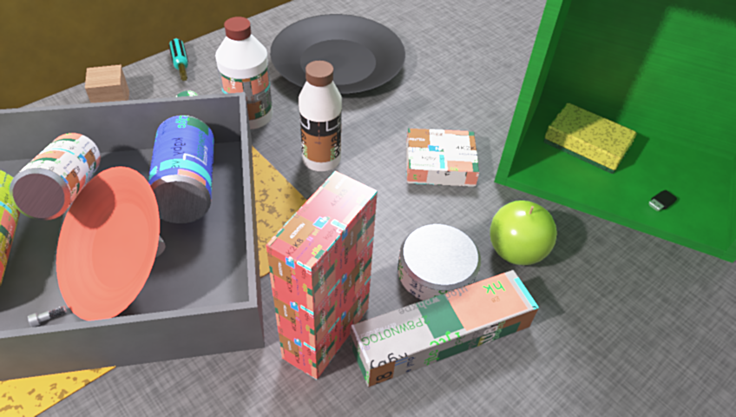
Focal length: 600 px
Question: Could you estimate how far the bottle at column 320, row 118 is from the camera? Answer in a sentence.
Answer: The bottle at column 320, row 118 sits 26.7in from the camera.

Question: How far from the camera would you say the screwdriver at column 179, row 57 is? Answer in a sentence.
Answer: The estimated depth of the screwdriver at column 179, row 57 from the camera is 33.3in.

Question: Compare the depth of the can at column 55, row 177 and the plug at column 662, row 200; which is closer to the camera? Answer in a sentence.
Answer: Depth-wise, of the can at column 55, row 177 and the plug at column 662, row 200, the nearer is the can.

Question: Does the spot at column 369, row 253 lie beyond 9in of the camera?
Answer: Yes.

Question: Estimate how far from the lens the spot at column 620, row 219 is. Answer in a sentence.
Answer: In this image, the depth of the spot at column 620, row 219 is roughly 27.5in.

